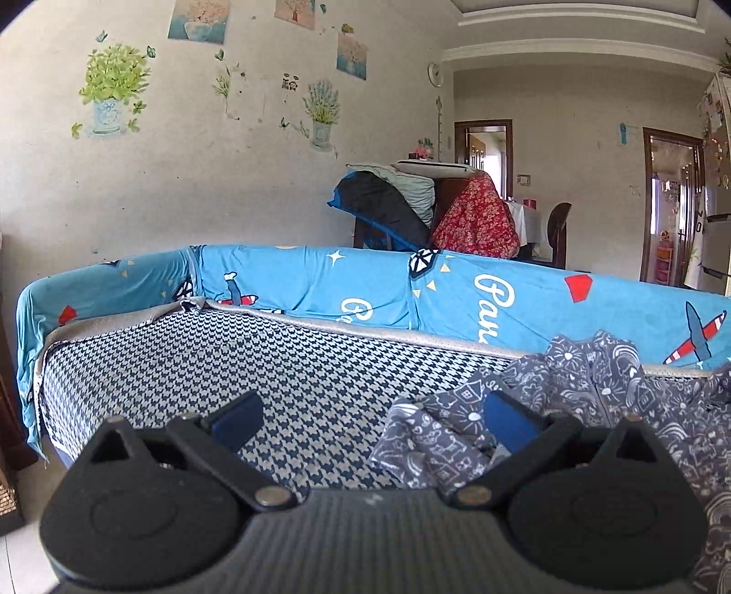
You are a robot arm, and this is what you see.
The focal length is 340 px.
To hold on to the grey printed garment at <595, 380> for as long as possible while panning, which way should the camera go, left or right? right
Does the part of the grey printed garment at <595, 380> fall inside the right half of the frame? yes
